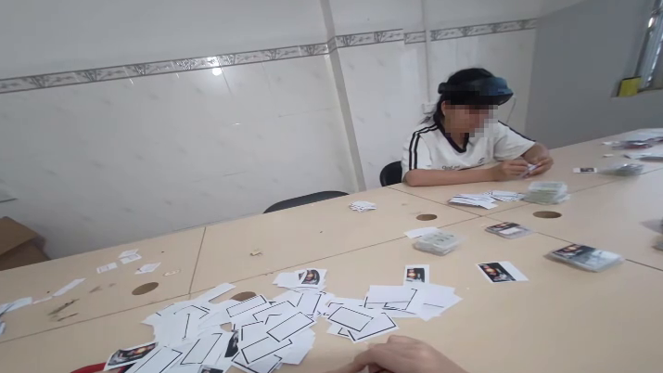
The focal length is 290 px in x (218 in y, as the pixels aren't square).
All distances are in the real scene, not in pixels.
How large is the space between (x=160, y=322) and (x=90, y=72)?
192.1cm

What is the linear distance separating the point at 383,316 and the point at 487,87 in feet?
3.365

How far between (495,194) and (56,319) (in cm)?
113.6

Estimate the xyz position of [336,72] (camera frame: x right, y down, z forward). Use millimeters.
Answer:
(31, -919, 2055)

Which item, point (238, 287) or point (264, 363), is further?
point (238, 287)

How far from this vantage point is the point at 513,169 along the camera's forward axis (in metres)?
0.992

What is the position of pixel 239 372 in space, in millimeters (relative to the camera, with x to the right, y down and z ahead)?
(-116, 309, 316)

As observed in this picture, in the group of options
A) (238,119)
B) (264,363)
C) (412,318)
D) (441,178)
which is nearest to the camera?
(264,363)

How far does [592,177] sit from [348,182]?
1.543 metres

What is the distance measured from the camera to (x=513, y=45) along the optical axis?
2.320 meters

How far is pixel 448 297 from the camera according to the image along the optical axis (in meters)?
0.413

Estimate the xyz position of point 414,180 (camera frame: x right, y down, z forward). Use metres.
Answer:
(0.308, -0.021, 1.118)

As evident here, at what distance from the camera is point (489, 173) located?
1033mm

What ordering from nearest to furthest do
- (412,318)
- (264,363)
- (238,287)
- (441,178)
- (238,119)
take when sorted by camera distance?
(264,363), (412,318), (238,287), (441,178), (238,119)

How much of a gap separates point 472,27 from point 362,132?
3.687 ft

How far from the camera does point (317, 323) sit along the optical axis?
39.1 cm

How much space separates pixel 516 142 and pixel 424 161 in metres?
0.434

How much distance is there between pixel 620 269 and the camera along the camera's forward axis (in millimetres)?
433

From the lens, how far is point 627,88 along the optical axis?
6.550 ft

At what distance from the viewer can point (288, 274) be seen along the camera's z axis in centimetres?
56.1

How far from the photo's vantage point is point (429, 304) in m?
0.400

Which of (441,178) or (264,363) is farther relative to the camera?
(441,178)
